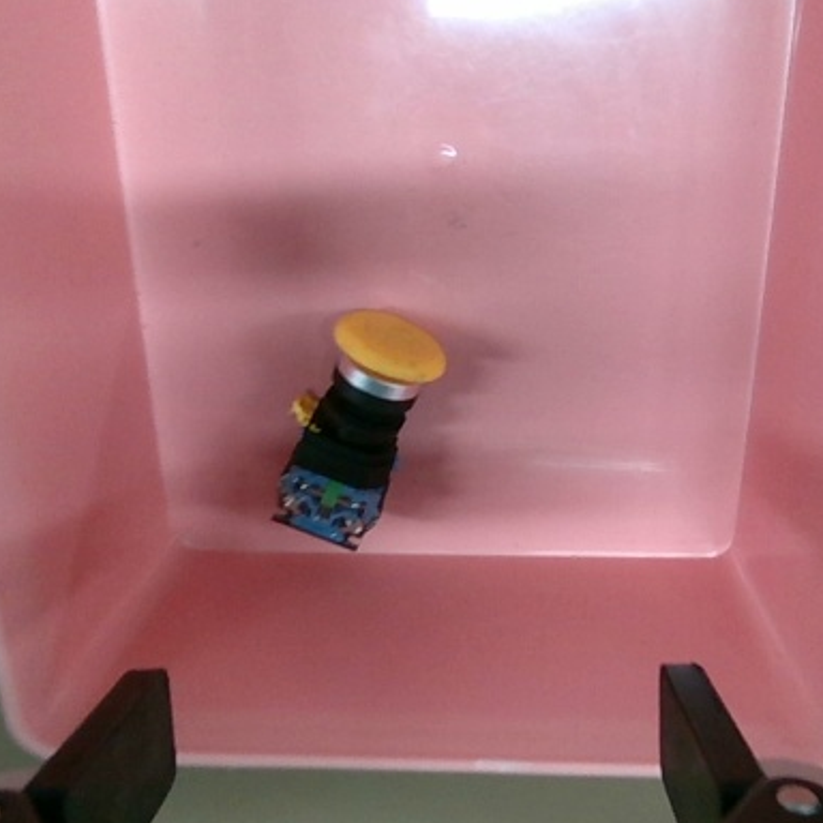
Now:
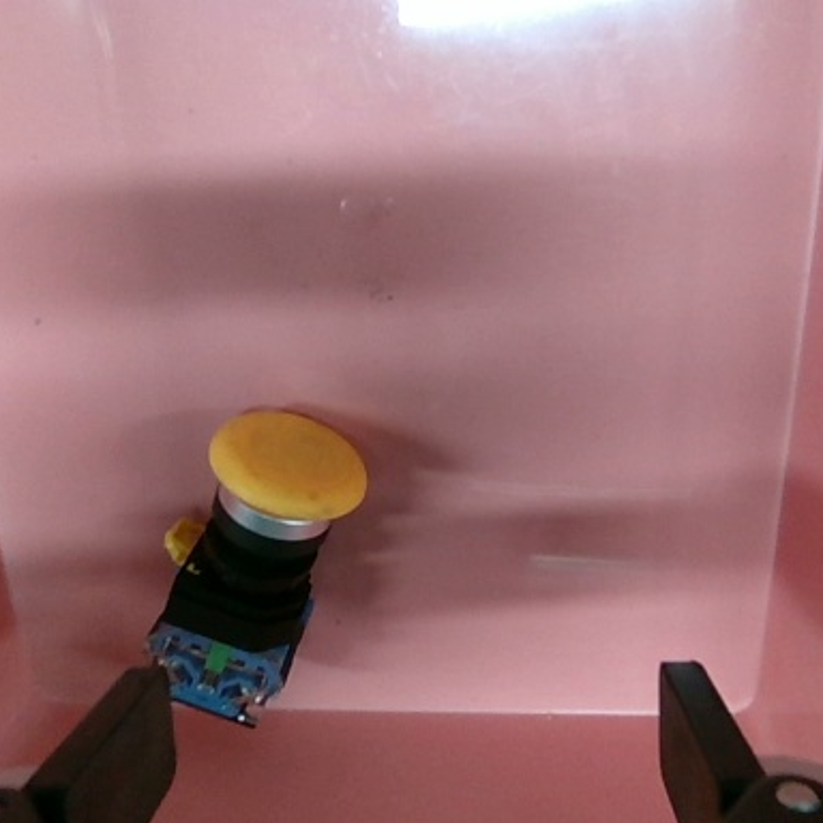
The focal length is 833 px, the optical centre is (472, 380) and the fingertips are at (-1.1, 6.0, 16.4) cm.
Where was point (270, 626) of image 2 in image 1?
[372, 469]
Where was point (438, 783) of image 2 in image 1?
[492, 598]
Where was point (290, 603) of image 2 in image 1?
[386, 453]
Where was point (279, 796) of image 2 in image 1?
[374, 604]
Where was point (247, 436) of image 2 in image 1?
[361, 323]
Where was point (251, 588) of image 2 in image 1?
[360, 439]
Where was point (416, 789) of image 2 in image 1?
[476, 601]
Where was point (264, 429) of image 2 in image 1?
[371, 320]
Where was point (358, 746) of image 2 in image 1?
[430, 575]
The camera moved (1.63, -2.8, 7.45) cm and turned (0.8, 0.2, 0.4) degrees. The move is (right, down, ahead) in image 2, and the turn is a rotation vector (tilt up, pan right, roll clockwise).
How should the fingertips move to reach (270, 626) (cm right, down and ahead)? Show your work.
Match in image 1: (372, 469)
Lens distortion: small
Corrected for the turn = (372, 469) rotated by (-0.8, -0.2, -0.4) degrees = (370, 482)
Parallax in y = 482 - 626 = -144 px
Pixels from centre = 482 - 380 = 102 px
Depth = (focal length * move down - pixels from centre * move ahead) / parallax = (833 * (-2.8) - 102 * 7.45) / (-144) = (-2332.4 - 759.9) / (-144) = -3092.3 / (-144) = 21.5 cm
Right of the camera = (x - centre x) * depth / focal length = (270 - 472) * 21.5 / 833 = -5.2 cm
Down from the camera = (y - centre y) * depth / focal length = (626 - 380) * 21.5 / 833 = 6.3 cm
Offset = (right, down, depth) - fingertips = (-5.2, 6.3, 21.5) - (-1.1, 6.0, 16.4) = (-4.1, 0.3, 5.1) cm
Would closing now pinch that exact spot? no
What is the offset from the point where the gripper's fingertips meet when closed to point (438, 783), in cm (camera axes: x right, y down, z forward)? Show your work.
Match in image 1: (492, 598)
Lens distortion: small
Corrected for the turn = (492, 598) rotated by (-0.8, -0.2, -0.4) degrees = (491, 610)
Parallax in y = 610 - 783 = -173 px
Pixels from centre = 610 - 380 = 230 px
Depth = (focal length * move down - pixels from centre * move ahead) / parallax = (833 * (-2.8) - 230 * 7.45) / (-173) = (-2332.4 - 1713.5) / (-173) = -4045.9 / (-173) = 23.4 cm
Right of the camera = (x - centre x) * depth / focal length = (438 - 472) * 23.4 / 833 = -1.0 cm
Down from the camera = (y - centre y) * depth / focal length = (783 - 380) * 23.4 / 833 = 11.3 cm
Offset = (right, down, depth) - fingertips = (-1.0, 11.3, 23.4) - (-1.1, 6.0, 16.4) = (0.1, 5.3, 7.0) cm
Would closing now pinch that exact spot? no
